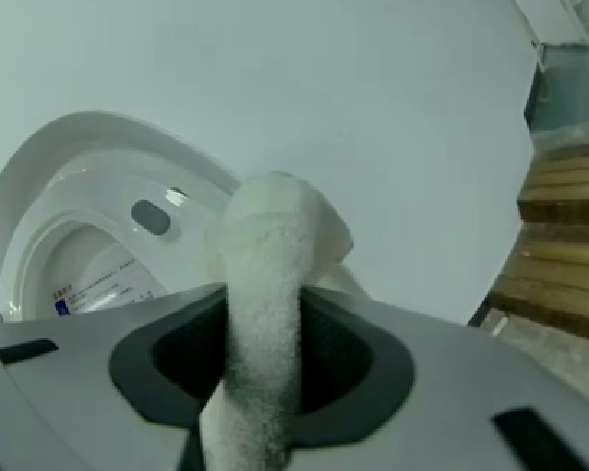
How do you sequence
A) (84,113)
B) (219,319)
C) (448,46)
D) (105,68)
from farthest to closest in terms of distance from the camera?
(448,46) → (105,68) → (84,113) → (219,319)

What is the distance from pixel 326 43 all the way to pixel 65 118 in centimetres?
46.8

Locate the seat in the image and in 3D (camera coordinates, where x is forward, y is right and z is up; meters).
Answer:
[75, 226], at (0.161, -0.220, -0.005)

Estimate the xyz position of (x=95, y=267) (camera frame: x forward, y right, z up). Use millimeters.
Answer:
(184, -209, -47)

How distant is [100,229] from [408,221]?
0.478m

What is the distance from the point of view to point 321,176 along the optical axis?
351 mm

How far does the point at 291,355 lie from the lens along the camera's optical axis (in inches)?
3.86

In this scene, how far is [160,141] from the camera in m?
0.167

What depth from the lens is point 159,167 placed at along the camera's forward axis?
19.0cm

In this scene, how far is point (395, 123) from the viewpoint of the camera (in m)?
0.383

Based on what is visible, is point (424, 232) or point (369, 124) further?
point (424, 232)

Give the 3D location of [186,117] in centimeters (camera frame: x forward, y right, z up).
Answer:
(28.5, -17.2, 18.4)

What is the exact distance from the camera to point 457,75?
0.424 m

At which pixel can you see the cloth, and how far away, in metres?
[265,306], 0.100 metres

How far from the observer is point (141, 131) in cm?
16.3

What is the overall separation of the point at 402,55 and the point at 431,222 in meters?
0.387

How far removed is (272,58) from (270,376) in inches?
17.35

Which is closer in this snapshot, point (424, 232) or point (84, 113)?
point (84, 113)

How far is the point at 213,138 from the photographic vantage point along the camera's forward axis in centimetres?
30.0
